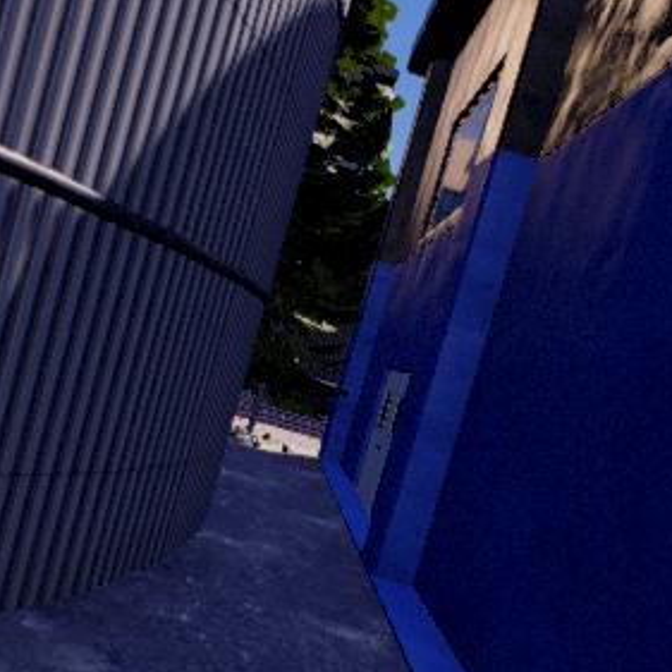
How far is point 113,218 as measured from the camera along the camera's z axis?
510 centimetres

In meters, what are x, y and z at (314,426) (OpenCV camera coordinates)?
(-0.72, 2.99, 23.89)

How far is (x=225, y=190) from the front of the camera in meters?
6.45

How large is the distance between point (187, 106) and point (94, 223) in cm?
120

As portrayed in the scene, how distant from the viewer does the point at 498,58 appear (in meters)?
13.4

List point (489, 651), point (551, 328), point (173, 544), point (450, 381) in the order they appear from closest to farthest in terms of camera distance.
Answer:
point (489, 651) < point (551, 328) < point (173, 544) < point (450, 381)

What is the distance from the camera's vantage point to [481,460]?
755 cm

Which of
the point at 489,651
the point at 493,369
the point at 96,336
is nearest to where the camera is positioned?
the point at 96,336

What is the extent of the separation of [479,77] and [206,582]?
11273 millimetres

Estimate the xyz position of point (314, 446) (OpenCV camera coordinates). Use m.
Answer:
(-0.64, 3.17, 21.06)

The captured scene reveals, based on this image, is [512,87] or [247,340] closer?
[247,340]

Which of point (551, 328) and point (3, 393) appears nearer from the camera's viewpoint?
point (3, 393)

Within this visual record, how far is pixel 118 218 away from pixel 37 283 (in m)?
0.77

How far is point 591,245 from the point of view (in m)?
6.47

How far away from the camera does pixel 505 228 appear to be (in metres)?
8.87

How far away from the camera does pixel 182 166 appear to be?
5684mm

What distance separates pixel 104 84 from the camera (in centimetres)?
480

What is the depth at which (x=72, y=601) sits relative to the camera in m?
5.45

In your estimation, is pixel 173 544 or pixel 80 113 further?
pixel 173 544

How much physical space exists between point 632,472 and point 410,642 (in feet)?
9.85

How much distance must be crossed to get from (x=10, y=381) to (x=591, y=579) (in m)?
3.76

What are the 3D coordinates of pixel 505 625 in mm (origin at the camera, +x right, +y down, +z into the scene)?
(1286, 2233, 5697)

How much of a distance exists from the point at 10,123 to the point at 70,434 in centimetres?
205
